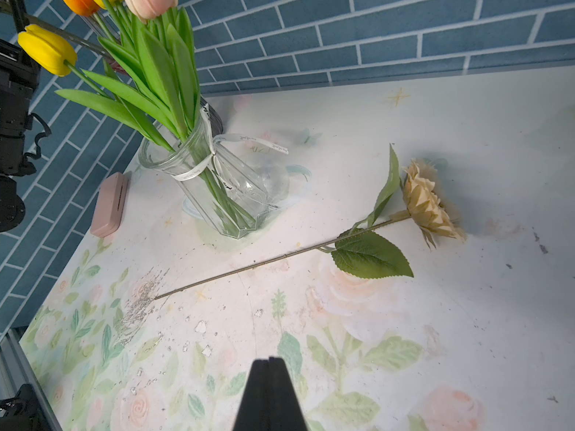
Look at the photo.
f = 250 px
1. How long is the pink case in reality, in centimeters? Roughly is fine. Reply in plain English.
close to 16 centimeters
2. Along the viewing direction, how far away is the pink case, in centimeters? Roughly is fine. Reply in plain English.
Around 59 centimeters.
